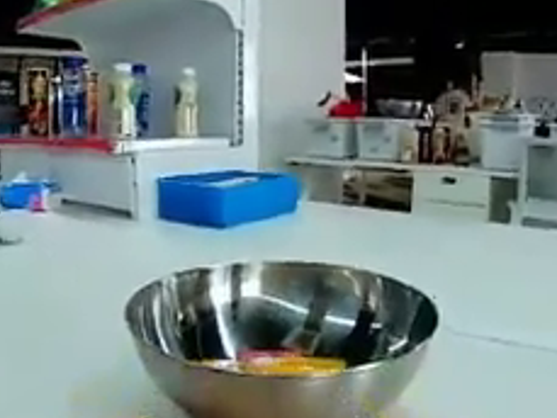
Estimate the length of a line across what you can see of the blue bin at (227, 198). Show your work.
Real span: about 32.2 cm
Edges: (156, 205), (299, 193)
Span in pixels = sqrt((299 - 156)^2 + (205 - 193)^2) = 144 px
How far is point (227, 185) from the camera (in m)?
1.018
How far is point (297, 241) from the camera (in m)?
0.889
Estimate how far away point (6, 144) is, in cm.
139.8
